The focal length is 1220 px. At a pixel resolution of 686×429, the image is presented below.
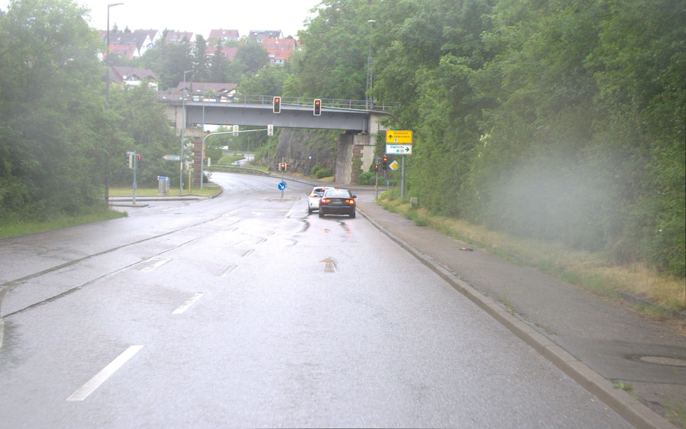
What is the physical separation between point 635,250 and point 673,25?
4.05m

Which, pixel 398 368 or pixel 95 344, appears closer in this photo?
pixel 398 368

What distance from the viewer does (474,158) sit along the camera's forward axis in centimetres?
4635

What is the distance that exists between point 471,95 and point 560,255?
23.1 meters

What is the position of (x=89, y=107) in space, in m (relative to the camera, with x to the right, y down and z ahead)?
(-9.44, -3.84, 45.98)

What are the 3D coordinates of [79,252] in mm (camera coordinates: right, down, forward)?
(-5559, 885, 26075)

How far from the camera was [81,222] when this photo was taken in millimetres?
44209

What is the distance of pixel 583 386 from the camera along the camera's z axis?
374 inches

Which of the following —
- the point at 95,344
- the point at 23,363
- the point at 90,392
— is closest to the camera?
the point at 90,392

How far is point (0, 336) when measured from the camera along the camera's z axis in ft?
39.3

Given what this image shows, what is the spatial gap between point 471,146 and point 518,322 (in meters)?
34.3

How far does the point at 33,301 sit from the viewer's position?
15579mm

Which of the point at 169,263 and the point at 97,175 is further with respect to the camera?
the point at 97,175

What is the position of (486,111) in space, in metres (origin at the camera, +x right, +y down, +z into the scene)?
(5.47, -3.68, 45.91)

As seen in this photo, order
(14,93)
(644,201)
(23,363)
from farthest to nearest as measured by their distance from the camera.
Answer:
(14,93)
(644,201)
(23,363)

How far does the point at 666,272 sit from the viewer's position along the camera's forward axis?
1849 cm

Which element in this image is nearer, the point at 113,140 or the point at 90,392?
the point at 90,392

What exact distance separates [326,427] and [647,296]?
1074cm

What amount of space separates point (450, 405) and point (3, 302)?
835cm

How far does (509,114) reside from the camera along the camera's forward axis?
39051 millimetres

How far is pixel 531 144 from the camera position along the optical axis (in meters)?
34.7

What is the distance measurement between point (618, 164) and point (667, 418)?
14.6 meters

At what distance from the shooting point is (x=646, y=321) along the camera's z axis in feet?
47.4
